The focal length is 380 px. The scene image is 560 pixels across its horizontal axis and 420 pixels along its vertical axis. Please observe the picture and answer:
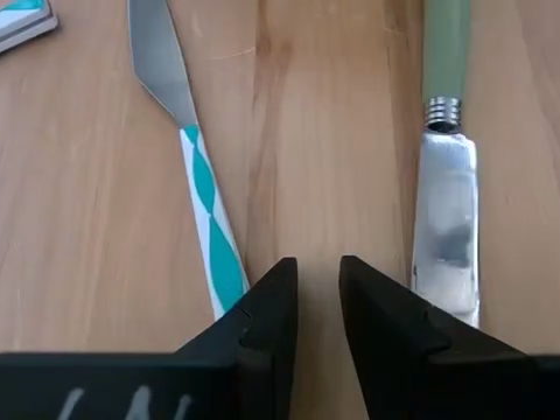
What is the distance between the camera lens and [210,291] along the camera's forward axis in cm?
9.7

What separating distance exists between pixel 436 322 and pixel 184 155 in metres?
0.083

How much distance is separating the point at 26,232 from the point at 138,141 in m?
0.045

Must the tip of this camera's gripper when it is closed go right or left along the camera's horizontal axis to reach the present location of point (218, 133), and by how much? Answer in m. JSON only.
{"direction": "left", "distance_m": 0.030}

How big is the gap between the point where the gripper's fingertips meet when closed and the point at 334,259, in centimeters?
0.8

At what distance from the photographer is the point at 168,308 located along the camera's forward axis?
0.105 meters

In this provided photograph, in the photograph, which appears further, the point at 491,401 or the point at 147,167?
the point at 147,167

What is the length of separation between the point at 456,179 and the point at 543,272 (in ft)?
0.108

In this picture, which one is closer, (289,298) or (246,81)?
(289,298)

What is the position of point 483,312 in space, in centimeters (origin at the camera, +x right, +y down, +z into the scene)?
(5.3, 2.7, 9.7)

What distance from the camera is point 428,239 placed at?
103 mm

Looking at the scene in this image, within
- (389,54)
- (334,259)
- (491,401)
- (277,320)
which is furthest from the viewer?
(389,54)

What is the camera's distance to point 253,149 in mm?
118

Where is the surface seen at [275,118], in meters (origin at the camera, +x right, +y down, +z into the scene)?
(-0.001, -0.029, 0.121)

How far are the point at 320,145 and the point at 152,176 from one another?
0.176 feet

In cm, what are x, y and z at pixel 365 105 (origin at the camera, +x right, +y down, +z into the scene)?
(2.7, -3.3, 12.1)

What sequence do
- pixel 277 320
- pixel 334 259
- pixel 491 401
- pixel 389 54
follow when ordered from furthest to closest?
pixel 389 54 > pixel 334 259 > pixel 277 320 > pixel 491 401

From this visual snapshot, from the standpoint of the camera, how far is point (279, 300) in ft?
0.252

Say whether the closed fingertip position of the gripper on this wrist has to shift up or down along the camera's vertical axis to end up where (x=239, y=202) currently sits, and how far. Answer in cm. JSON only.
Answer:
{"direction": "up", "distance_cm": 2.2}

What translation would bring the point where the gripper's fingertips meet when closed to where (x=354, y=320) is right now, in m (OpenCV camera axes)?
(0.007, 0.006, -0.018)

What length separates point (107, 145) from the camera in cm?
12.5

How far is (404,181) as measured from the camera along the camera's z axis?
112 mm

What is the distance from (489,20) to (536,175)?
0.056 m

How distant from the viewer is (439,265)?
0.100 m

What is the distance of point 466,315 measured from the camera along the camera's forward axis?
9.5 cm

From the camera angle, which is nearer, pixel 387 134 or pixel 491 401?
pixel 491 401

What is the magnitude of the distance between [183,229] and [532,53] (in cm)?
12.3
